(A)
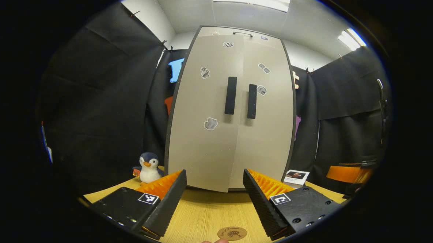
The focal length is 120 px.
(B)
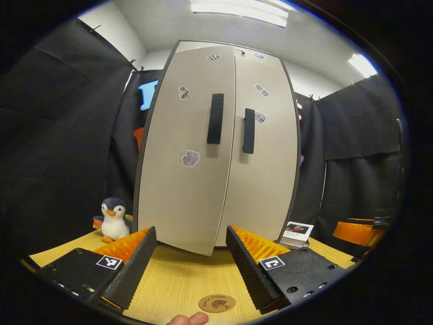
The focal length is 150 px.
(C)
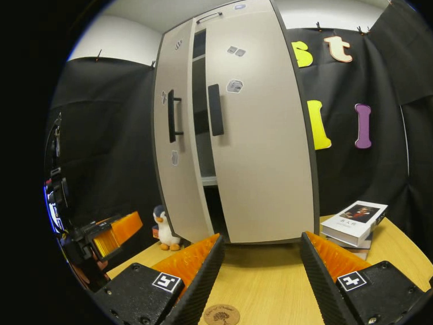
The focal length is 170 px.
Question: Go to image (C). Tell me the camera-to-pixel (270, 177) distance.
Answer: 34 cm

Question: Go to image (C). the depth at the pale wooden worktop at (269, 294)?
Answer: 28 cm

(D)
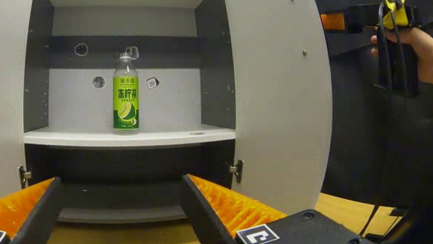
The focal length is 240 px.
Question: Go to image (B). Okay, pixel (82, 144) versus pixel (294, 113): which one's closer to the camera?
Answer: Pixel (294, 113)

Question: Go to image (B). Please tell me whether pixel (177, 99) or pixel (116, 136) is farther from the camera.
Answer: Pixel (116, 136)

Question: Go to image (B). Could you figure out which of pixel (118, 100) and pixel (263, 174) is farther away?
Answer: Pixel (118, 100)

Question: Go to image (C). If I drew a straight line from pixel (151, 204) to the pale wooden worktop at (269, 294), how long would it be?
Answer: 79 cm

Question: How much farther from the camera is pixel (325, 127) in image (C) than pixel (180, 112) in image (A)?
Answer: 29 cm

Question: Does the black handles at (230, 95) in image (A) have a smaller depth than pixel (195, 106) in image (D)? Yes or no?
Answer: Yes

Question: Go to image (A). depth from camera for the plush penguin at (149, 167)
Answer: 55 cm

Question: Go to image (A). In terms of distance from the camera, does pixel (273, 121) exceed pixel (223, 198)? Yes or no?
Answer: No

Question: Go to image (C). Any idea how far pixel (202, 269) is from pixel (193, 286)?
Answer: 2 cm

